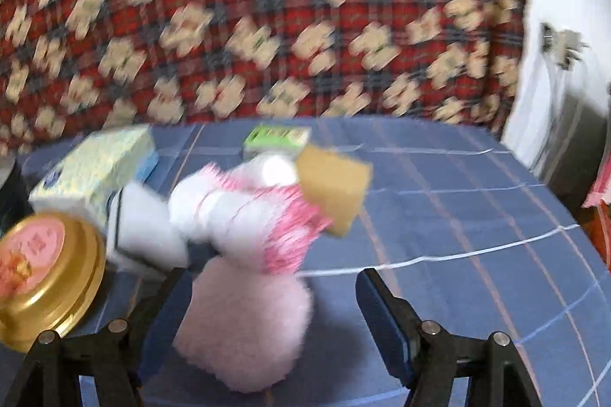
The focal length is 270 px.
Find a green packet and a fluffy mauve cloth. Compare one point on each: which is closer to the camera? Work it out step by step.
Green packet: pixel (287, 140), depth ≈ 29.4 cm
Fluffy mauve cloth: pixel (243, 326), depth ≈ 12.3 cm
Depths: 12.3 < 29.4
Closer to the camera: fluffy mauve cloth
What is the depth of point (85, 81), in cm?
32.7
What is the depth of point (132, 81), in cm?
34.8
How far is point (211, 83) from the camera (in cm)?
37.7
